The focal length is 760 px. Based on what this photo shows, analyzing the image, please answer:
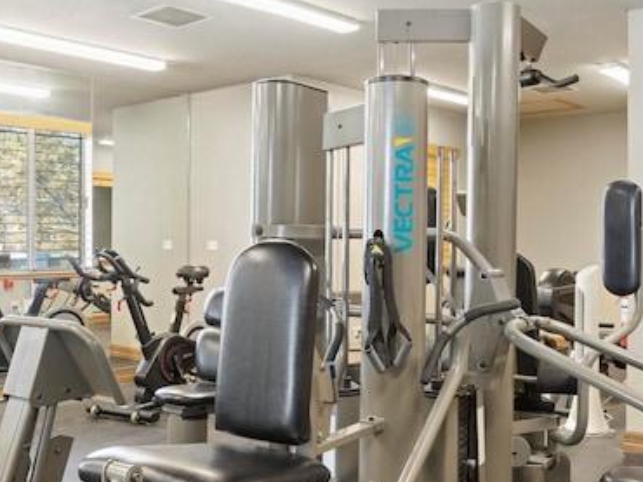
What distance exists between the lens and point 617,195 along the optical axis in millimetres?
2271

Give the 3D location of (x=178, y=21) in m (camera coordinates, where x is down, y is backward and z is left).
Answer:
(-1.46, -5.06, 0.95)

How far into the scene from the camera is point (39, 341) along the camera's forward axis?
283cm

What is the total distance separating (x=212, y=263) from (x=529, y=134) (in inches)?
163

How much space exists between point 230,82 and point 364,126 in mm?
4640

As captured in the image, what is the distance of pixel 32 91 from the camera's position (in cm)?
641

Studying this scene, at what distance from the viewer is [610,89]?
7076 millimetres

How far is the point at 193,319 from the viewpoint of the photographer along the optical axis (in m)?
7.31

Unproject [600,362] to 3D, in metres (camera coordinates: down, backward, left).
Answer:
(0.52, -3.17, -1.19)

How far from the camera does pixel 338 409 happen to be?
2.92m

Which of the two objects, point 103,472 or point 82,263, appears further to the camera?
point 82,263

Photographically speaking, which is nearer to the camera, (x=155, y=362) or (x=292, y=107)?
(x=292, y=107)

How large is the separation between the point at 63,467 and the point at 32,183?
4.00 m

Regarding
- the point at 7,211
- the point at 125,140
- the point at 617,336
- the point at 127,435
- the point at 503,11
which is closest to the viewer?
the point at 617,336

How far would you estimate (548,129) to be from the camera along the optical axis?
8708 mm

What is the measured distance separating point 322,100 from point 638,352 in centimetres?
256

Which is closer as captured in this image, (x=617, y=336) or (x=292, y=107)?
(x=617, y=336)

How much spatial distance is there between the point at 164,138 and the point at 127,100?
578 mm

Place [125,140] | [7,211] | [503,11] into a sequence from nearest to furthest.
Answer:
[503,11] → [7,211] → [125,140]

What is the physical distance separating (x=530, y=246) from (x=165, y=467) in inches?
304

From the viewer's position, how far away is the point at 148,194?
7651 millimetres

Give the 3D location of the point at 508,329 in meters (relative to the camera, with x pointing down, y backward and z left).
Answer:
(0.28, -2.40, -0.60)

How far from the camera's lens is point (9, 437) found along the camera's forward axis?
283 centimetres
